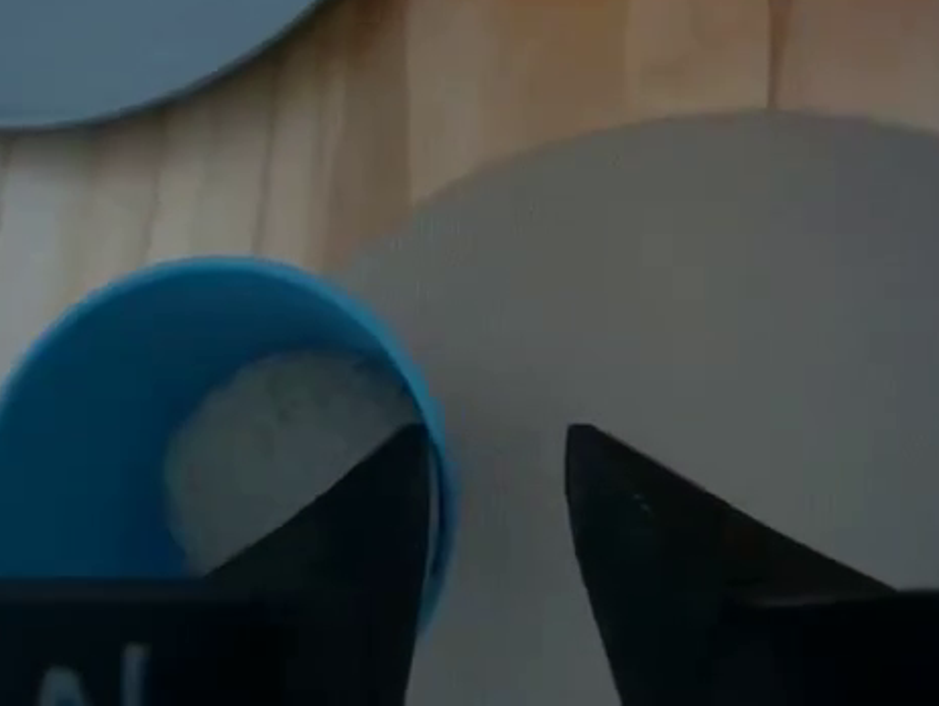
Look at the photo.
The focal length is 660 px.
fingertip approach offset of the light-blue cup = 2.9 cm
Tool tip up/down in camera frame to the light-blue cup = up
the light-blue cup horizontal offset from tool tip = left 7.0 cm
